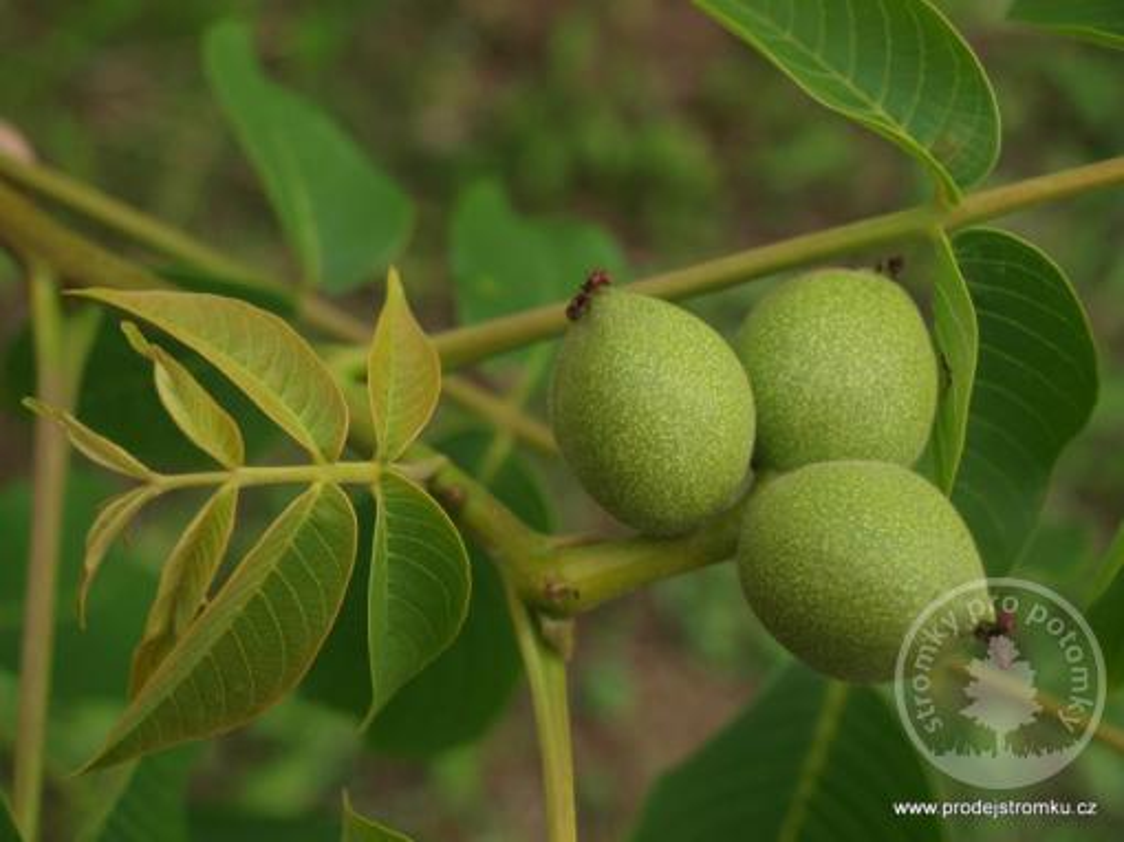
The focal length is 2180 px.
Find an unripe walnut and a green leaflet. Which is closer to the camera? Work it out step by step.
Unripe walnut: at (854, 563), depth ≈ 36.6 cm
Green leaflet: at (1017, 389), depth ≈ 41.6 cm
Compare the depths: 36.6 < 41.6
Closer to the camera: unripe walnut
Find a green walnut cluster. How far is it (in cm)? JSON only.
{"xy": [807, 450], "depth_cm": 39.3}
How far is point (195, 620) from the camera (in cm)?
35.2
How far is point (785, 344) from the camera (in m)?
0.397
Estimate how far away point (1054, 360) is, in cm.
40.9
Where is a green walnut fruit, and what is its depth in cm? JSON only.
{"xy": [651, 411], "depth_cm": 37.8}
